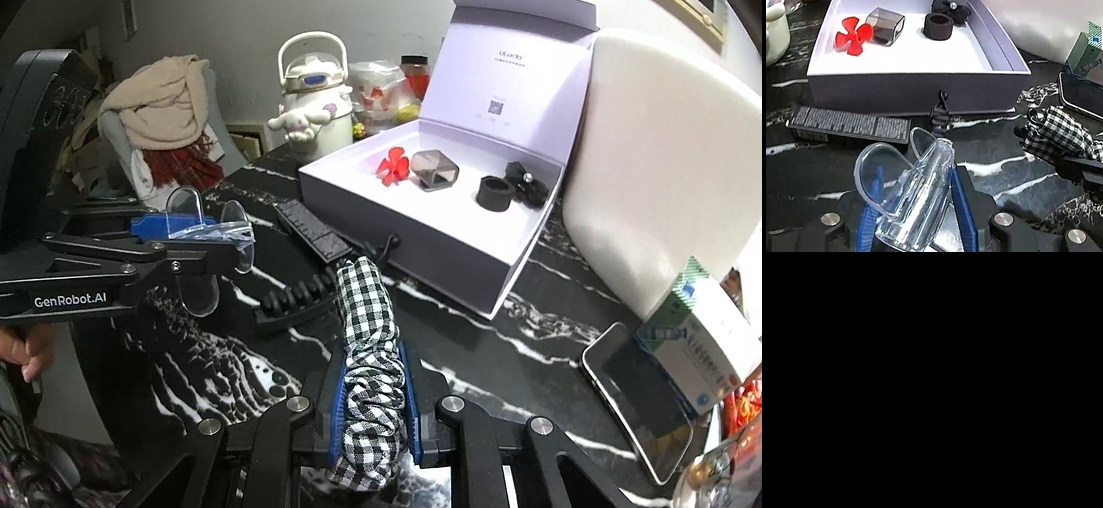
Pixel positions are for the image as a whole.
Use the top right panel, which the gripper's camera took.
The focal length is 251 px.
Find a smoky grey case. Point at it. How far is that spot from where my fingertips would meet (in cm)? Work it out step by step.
Where the fingertips would meet: pixel (914, 172), depth ~ 13.1 cm
Smoky grey case: pixel (887, 24), depth ~ 32.0 cm
Ahead = object depth - fingertip depth = 32.0 - 13.1 = 18.9 cm
Right of the fingertips ~ -3.6 cm
Down from the fingertips ~ -14.5 cm
Distance = sqrt(ahead**2 + right**2 + down**2) = sqrt(18.9**2 + (-3.6)**2 + (-14.5)**2) = 24.1 cm
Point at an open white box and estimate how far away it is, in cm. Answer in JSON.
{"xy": [916, 92], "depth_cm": 24.2}
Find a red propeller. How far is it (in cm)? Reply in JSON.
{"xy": [852, 38], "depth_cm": 31.1}
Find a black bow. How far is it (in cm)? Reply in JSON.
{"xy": [950, 7], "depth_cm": 37.4}
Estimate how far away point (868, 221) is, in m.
0.085
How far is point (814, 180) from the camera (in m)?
0.205
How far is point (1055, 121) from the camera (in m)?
0.140
